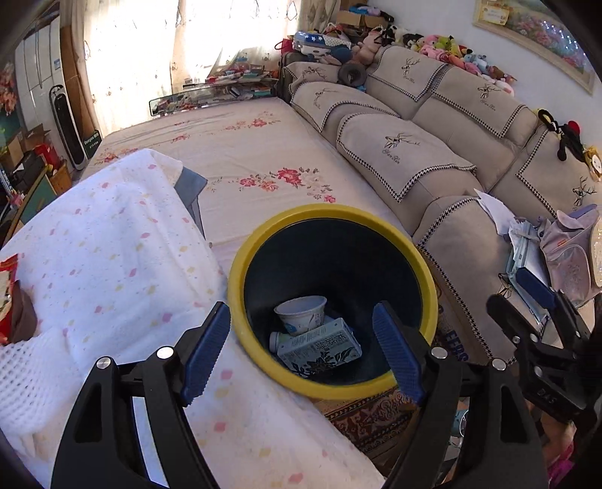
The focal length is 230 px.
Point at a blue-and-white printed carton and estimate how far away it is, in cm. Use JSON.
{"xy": [320, 348], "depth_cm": 34.2}
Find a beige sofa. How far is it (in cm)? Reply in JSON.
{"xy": [413, 150], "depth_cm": 86.3}
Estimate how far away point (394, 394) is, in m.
0.705
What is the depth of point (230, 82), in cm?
173.5
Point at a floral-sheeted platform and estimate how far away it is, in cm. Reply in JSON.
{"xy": [244, 150], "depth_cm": 125.5}
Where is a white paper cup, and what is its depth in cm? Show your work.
Position in the image: (301, 314)
Edge pixels: (282, 322), (325, 304)
Apparent span = sqrt((325 - 282)^2 + (322 - 304)^2) = 47 px
Real span: about 7.7 cm
Distance = focal length * real span / apparent span = 230 * 7.7 / 47 = 37.7 cm
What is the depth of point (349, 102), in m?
1.209
